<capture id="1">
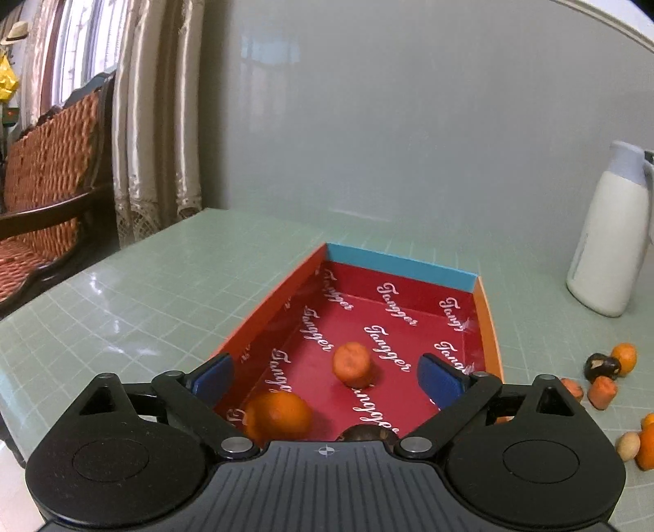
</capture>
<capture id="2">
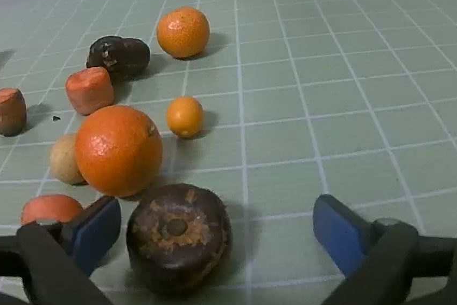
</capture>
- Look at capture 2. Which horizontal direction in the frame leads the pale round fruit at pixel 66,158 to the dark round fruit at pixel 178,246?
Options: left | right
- right
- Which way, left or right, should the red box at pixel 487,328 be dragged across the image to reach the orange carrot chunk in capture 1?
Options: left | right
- left
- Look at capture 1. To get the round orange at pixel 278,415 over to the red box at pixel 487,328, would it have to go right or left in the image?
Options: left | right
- right
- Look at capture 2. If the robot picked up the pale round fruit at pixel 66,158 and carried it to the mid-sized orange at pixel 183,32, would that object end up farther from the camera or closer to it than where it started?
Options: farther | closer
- farther
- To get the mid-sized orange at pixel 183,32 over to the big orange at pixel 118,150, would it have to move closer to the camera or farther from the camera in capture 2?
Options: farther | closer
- closer
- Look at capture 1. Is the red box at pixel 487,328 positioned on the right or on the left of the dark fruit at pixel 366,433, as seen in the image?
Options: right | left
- right
